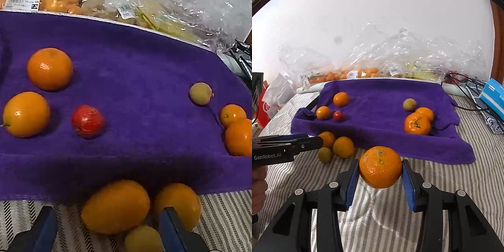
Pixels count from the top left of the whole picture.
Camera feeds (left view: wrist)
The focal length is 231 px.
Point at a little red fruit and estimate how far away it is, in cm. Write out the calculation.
Pixel: (88, 121)
Edge pixels: (75, 109), (99, 133)
Span in the image = sqrt((99 - 75)^2 + (133 - 109)^2) = 34 px
Physical span ≈ 2.5 cm
Distance = focal length * physical span / span in the image = 231 * 2.5 / 34 = 17.0 cm
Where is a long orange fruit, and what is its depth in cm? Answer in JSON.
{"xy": [114, 206], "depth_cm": 12.9}
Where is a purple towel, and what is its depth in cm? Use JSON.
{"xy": [131, 71], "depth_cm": 25.8}
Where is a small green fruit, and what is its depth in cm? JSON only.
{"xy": [142, 244], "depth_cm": 12.5}
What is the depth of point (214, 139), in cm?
22.9
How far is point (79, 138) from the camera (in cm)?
17.7
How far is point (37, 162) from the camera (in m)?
0.119
